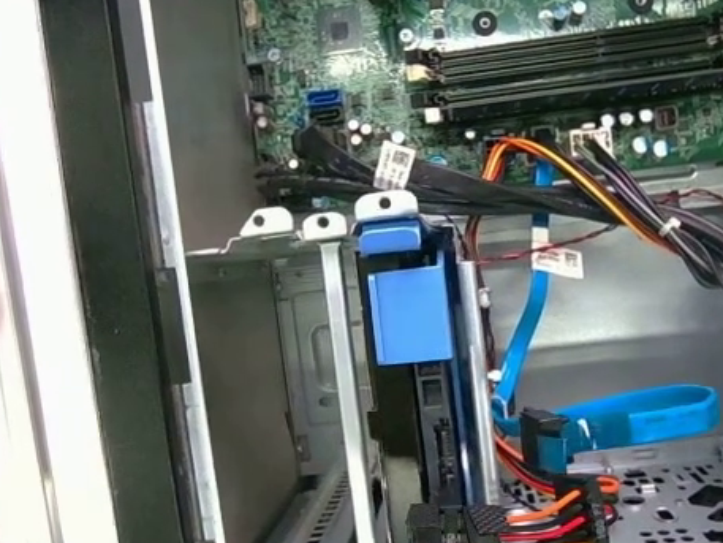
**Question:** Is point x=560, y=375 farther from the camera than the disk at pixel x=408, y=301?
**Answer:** Yes.

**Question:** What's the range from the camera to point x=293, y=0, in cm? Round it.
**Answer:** 32 centimetres, roughly.

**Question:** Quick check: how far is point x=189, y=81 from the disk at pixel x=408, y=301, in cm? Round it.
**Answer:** Somewhere around 13 centimetres.

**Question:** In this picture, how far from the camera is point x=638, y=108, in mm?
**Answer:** Looks like 292 millimetres.

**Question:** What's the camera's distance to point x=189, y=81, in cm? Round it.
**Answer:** It's about 24 centimetres away.

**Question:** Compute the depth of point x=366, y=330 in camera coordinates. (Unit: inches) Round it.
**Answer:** Somewhere near 7 inches.

